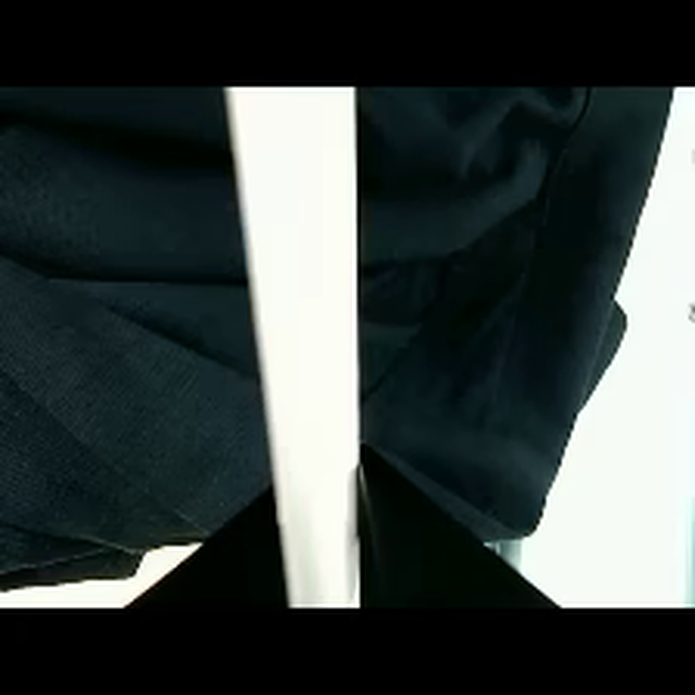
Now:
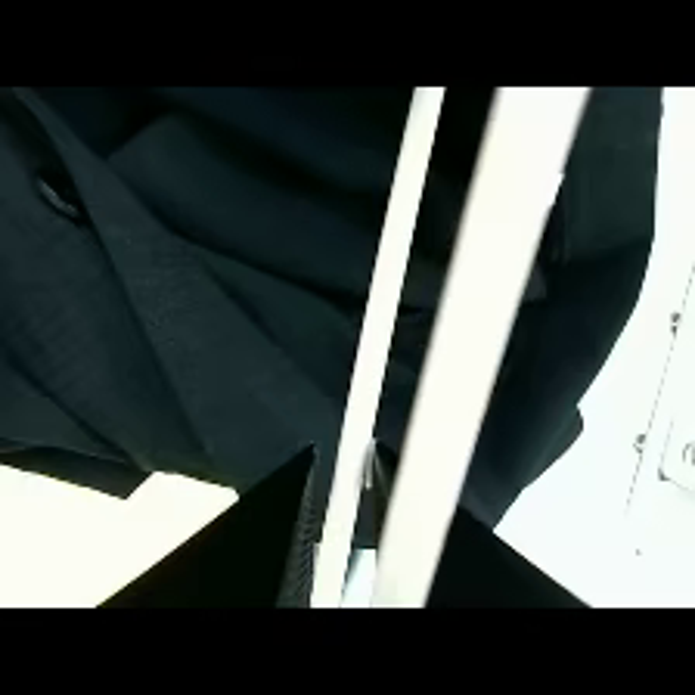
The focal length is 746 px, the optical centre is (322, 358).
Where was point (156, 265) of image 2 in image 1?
[45, 332]
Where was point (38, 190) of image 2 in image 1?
out of view
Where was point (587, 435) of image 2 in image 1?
[633, 329]
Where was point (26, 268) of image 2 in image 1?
out of view
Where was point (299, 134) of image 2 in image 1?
[167, 105]
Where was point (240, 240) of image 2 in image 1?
[141, 259]
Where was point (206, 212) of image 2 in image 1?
[88, 242]
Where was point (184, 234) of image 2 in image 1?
[72, 277]
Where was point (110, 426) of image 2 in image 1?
[68, 529]
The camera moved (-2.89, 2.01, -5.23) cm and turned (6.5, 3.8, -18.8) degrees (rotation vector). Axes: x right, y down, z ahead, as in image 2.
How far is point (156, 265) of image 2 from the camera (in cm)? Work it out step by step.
In image 1: (45, 332)
Lens distortion: small
Corrected for the turn = (45, 332) rotated by (-6.5, -3.8, 18.8) degrees = (-1, 317)
Parallax in x = -1 - 156 = -157 px
Pixels from centre = -1 - 322 = -323 px
Depth = (focal length * move right - pixels from centre * move ahead) / parallax = (746 * (-2.89) - (-323) * (-5.23)) / (-157) = (-2155.94 - 1689.29) / (-157) = -3845.23 / (-157) = 24.5 cm
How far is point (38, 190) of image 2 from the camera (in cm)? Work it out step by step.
In image 1: out of view, so can't triangulate
Depth ≈ 23.6 cm
